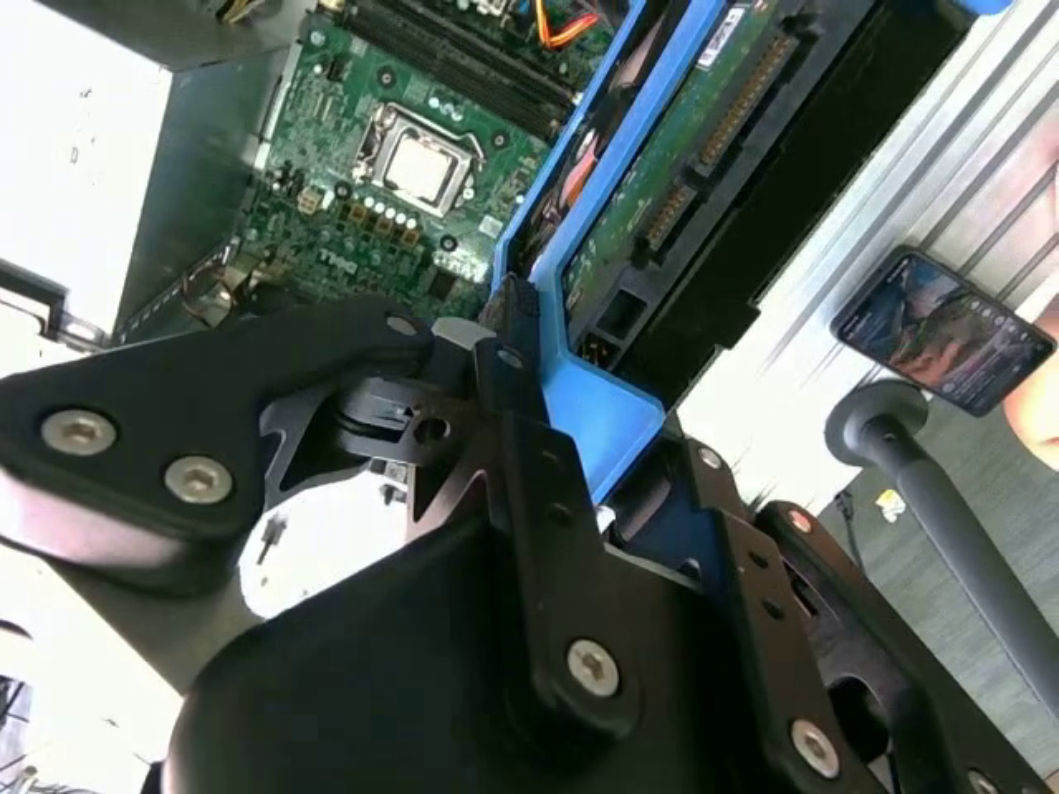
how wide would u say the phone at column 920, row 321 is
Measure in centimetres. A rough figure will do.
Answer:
8 centimetres
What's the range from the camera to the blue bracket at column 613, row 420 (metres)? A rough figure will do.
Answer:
That's 0.13 metres.
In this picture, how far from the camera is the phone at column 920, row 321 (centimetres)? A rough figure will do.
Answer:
Roughly 47 centimetres from the viewpoint.
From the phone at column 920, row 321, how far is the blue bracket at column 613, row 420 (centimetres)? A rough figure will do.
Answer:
About 44 centimetres.
